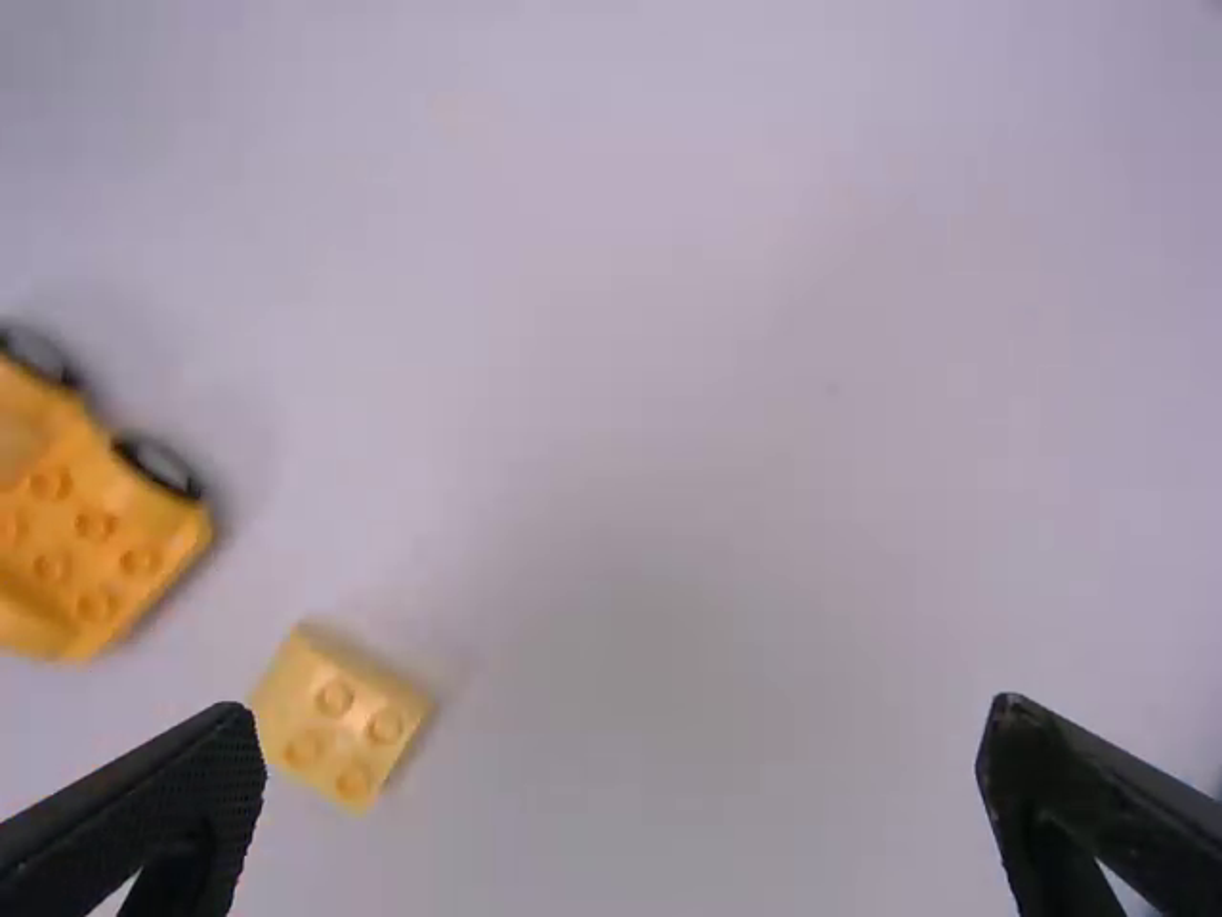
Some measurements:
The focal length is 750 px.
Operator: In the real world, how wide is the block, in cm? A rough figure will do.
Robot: 4 centimetres.
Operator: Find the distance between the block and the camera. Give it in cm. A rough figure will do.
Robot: 20 centimetres.
